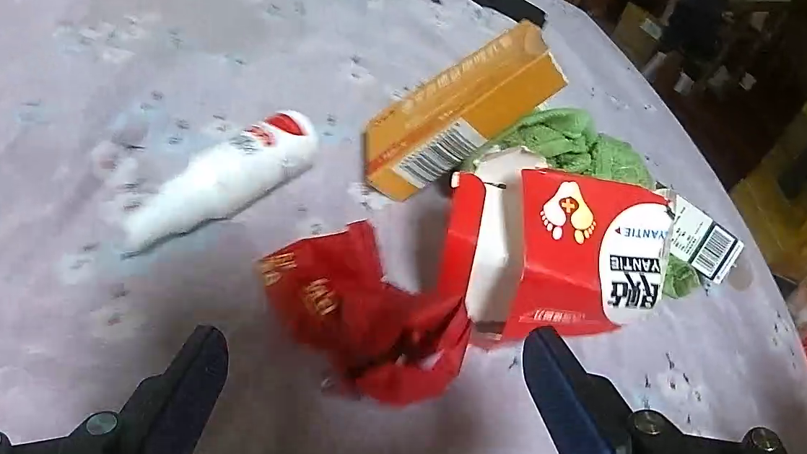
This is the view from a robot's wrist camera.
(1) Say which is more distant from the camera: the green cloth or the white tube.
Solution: the green cloth
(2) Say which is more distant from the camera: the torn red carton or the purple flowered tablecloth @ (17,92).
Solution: the purple flowered tablecloth
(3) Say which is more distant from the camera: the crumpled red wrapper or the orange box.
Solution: the orange box
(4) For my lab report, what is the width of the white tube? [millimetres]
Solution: 31mm
